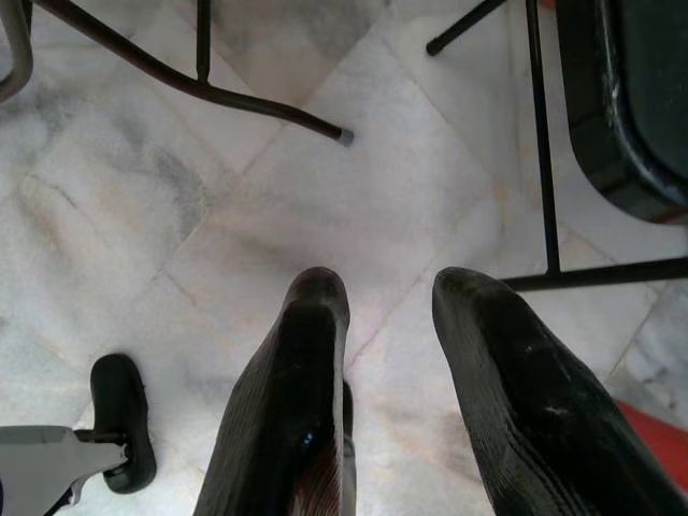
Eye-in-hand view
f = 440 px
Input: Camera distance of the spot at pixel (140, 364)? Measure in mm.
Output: 657 mm
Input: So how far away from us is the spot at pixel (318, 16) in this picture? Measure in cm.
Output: 76.3 cm
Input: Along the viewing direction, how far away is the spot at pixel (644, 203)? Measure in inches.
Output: 11.5 in
